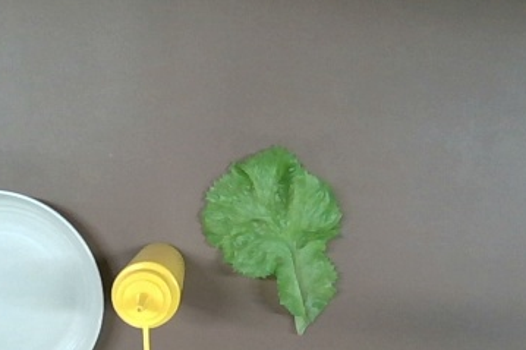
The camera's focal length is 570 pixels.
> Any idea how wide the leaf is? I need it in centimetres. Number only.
14.4
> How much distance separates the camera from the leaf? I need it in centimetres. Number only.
51.2
